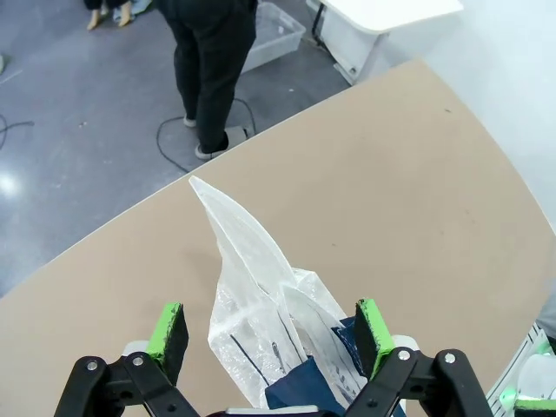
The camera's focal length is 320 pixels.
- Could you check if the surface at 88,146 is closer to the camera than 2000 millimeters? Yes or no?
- Yes
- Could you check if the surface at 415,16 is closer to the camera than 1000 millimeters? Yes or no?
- Yes
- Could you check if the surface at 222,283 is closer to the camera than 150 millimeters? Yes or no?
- No
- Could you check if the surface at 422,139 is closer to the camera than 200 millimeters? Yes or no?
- No
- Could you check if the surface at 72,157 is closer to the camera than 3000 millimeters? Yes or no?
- Yes
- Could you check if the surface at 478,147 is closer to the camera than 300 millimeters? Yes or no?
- No
